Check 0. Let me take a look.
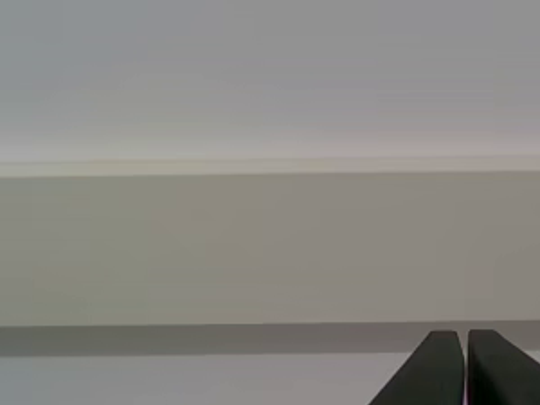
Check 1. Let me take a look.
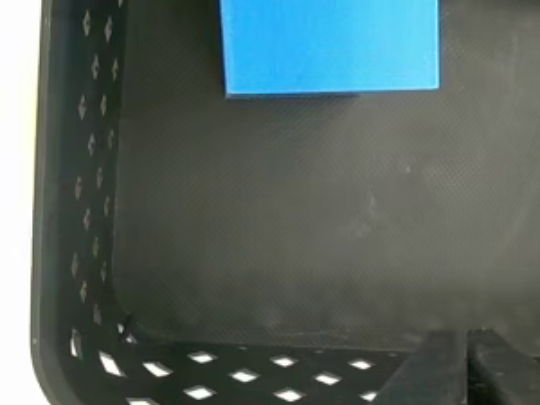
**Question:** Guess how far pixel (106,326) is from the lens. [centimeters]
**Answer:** 21.1 centimetres.

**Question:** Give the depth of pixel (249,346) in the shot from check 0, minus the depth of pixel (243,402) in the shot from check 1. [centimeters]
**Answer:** 35.6 centimetres.

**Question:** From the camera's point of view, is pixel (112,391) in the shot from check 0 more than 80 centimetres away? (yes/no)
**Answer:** No.

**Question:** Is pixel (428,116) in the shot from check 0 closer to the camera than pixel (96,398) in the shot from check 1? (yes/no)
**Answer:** No.

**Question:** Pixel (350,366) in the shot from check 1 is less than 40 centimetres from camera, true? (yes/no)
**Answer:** Yes.

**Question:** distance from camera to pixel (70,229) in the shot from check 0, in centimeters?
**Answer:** 52.3 centimetres.

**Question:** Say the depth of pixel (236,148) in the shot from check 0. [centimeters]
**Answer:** 50.3 centimetres.

